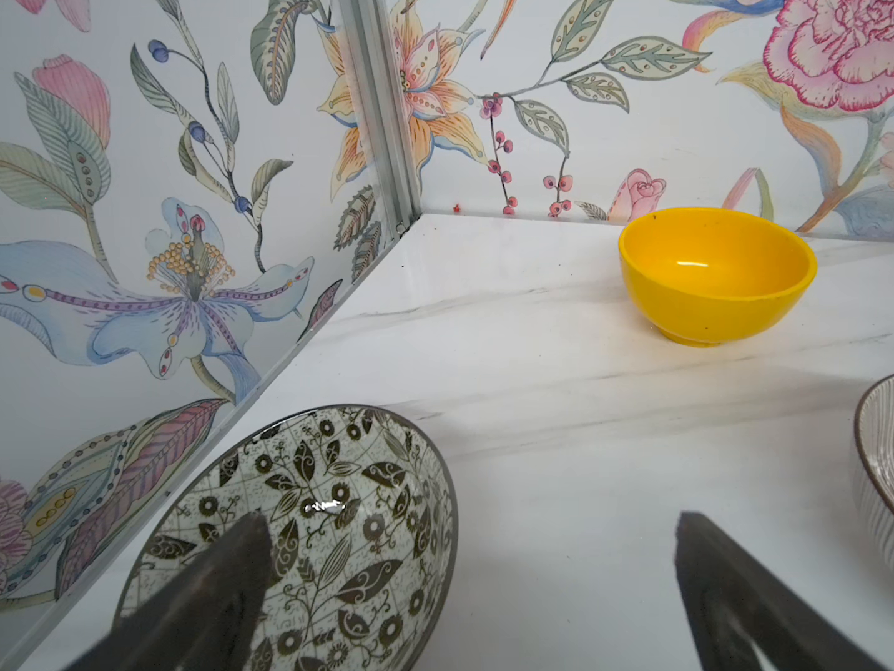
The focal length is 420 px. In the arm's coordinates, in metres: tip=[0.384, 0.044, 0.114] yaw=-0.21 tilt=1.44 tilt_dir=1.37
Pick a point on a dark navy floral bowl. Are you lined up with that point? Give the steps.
Dark navy floral bowl: at (344, 477)
Where the gripper would land if lowered straight down: below the image
Gap right in the image ≈ -0.069 m
Gap up in the image ≈ 0.075 m
Image right, in the arm's axes = (cos(yaw), sin(yaw)) = (cos(-0.21), sin(-0.21)) = (0.978, -0.208)
Image up, in the arm's axes = (-sin(yaw), cos(yaw)) = (0.208, 0.978)
Move = gap right × image right + gap up × image up = -0.069 × (0.978, -0.208) + 0.075 × (0.208, 0.978) = (-0.052, 0.088) m
Goal = tip + move = (0.384, 0.044) + (-0.052, 0.088) = (0.332, 0.132) m
Distance to move = √((-0.052)² + 0.088²) = 0.102 m
Lined up (within 0.02 m)? 0.102 ≥ 0.02, so no
